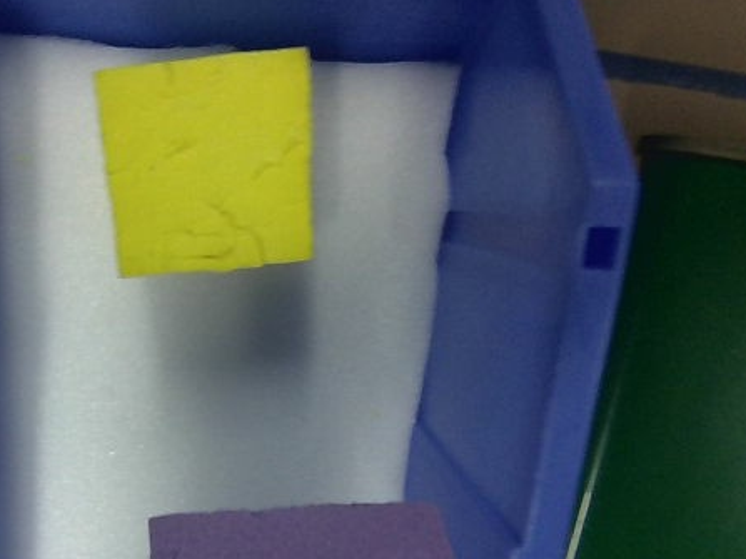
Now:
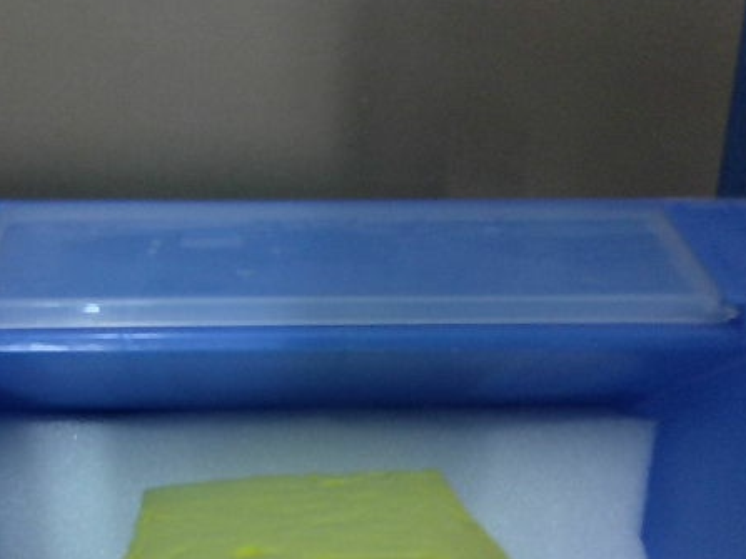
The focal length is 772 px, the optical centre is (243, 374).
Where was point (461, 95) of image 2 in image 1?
out of view
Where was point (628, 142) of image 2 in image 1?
out of view
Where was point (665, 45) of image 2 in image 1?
out of view
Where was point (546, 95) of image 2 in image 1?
out of view
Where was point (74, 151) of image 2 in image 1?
out of view
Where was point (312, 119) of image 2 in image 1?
out of view
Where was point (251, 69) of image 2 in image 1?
out of view
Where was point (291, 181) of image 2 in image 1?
out of view
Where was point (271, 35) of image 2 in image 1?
out of view
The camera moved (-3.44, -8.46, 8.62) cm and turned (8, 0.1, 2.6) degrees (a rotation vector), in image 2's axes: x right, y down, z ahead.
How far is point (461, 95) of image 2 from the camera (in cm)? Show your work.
Same point in image 1: out of view, so can't triangulate
Estimated depth ≈ 22.4 cm
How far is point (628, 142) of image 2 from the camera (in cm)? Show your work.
Same point in image 1: out of view, so can't triangulate
Estimated depth ≈ 22.6 cm
